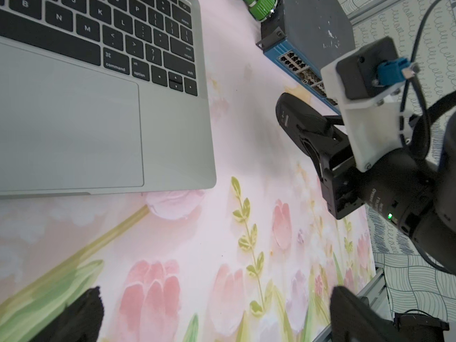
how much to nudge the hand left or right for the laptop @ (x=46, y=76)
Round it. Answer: 11 cm left.
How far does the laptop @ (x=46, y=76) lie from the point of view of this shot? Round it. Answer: 16 cm.
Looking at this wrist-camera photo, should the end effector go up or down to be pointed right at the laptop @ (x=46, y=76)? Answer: Up.
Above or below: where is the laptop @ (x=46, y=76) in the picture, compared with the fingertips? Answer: Above.
